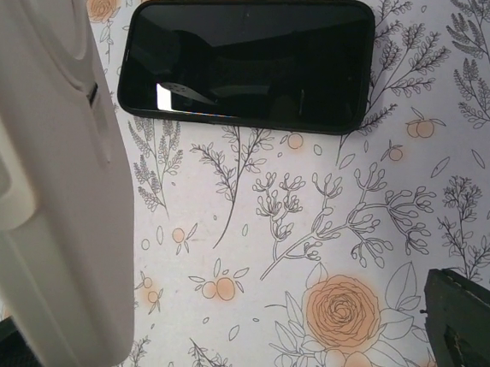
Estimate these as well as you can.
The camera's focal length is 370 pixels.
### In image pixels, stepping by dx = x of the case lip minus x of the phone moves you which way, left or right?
right

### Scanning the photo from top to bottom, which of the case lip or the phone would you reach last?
the case lip

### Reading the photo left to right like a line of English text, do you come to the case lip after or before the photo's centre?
after

